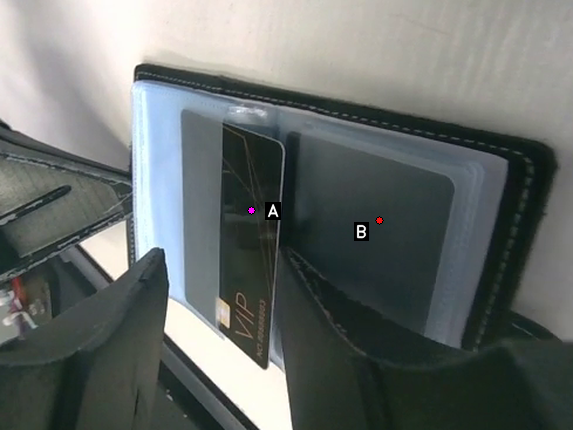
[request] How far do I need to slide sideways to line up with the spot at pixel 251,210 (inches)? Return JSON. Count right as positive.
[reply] {"right_in": 0.4}
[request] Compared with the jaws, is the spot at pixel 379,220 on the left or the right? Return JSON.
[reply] {"result": "right"}
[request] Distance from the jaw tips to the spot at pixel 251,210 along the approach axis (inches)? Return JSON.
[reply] {"result_in": 0.6}
